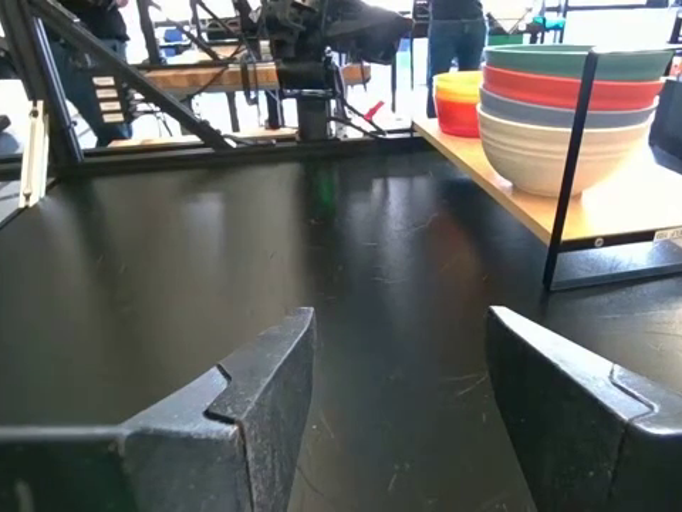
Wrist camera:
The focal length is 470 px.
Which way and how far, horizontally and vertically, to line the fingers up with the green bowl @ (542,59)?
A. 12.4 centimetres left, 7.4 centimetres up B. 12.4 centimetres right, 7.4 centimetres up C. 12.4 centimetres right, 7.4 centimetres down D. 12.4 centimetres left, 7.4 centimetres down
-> B
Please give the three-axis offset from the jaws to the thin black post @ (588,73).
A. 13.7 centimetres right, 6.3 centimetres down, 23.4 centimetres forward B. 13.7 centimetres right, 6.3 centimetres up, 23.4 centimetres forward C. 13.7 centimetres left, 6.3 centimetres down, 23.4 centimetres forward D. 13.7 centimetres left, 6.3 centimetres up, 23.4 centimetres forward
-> B
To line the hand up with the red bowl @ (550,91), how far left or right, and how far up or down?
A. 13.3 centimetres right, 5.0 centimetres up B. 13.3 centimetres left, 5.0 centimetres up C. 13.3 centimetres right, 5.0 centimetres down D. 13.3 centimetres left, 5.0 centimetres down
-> A
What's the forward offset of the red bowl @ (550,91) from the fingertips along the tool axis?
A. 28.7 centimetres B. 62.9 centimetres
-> A
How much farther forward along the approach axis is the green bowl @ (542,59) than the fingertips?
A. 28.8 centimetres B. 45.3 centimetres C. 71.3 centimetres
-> A
